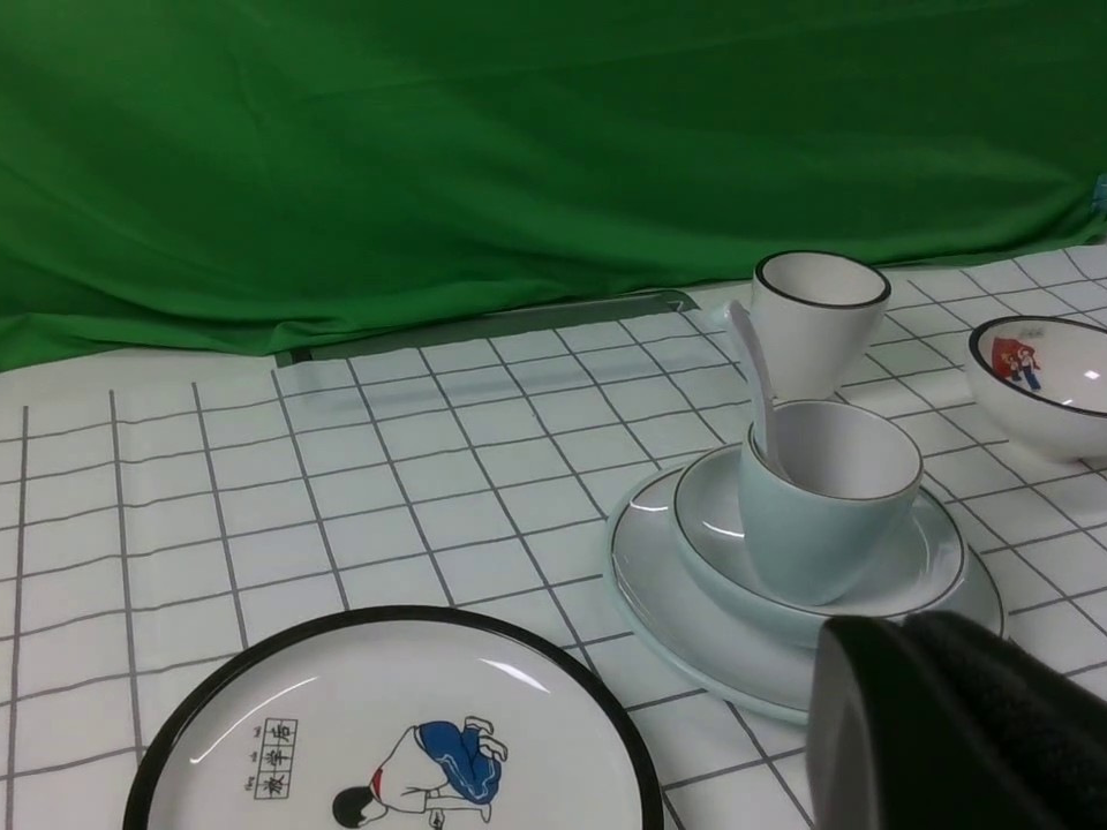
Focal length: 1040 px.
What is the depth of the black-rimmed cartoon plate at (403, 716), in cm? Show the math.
Real span ≈ 17.5 cm
Edges: (170, 718), (627, 718)
Span in pixels = 627 - 170 = 457 px
Distance = focal length * real span / span in pixels = 1040 * 17.5 / 457 = 39.8 cm
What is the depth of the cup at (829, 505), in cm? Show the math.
Real span ≈ 6.5 cm
Edges: (739, 480), (894, 524)
Span in pixels = sqrt((894 - 739)^2 + (524 - 480)^2) = 161 px
Distance = focal length * real span / span in pixels = 1040 * 6.5 / 161 = 42.0 cm
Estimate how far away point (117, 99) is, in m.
0.60
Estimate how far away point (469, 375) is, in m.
0.66
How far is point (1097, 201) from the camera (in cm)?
86.2
